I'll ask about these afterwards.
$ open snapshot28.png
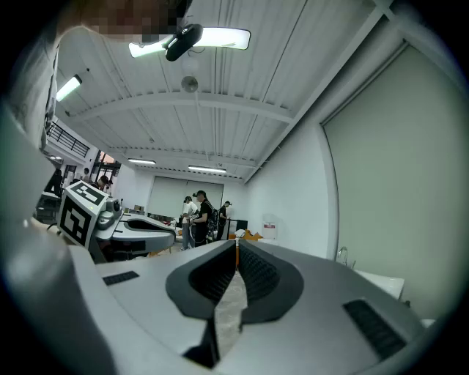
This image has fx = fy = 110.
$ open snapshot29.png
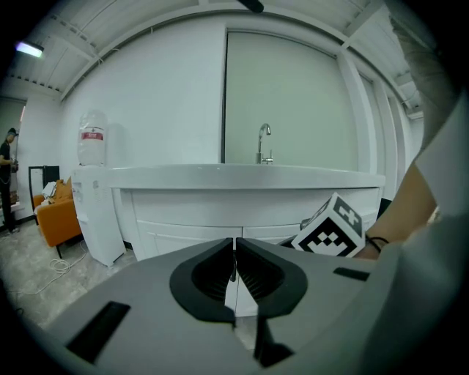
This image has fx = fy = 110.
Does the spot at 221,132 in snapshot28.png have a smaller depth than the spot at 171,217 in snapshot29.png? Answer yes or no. No.
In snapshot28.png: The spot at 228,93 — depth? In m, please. 1.37 metres.
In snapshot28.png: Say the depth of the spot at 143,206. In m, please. 4.21 metres.
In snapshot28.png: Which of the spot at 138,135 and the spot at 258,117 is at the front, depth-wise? The spot at 258,117.
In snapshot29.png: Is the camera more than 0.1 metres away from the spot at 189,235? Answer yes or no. Yes.
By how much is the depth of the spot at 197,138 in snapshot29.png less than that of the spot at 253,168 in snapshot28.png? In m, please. 3.08 metres.
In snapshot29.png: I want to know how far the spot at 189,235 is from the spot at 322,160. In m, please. 1.19 metres.
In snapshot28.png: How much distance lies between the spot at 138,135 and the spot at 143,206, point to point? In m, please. 3.42 metres.
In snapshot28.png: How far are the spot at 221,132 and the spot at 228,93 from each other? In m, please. 0.96 metres.
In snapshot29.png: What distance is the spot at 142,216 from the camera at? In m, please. 0.25 metres.
